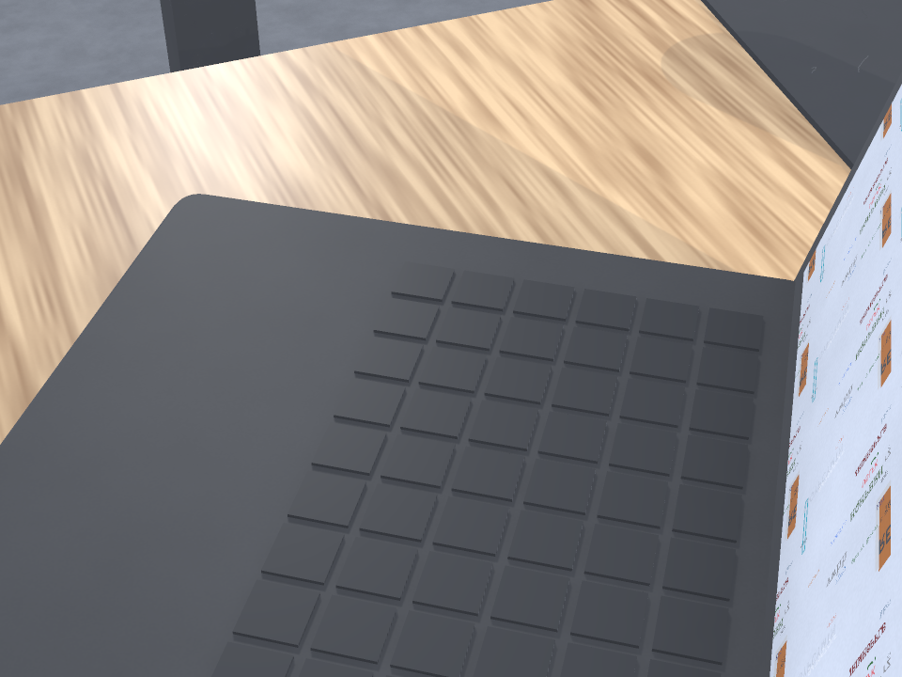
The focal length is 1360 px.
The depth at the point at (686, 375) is 0.384 m.
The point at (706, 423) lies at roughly 0.369 m from the camera.
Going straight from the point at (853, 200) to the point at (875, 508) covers 0.136 m.
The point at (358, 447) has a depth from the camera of 0.362 m.
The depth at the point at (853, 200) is 0.375 m.
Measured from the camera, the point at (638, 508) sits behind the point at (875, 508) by 0.082 m.
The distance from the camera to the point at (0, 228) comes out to 0.462 m.
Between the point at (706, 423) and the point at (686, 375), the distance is 0.020 m.
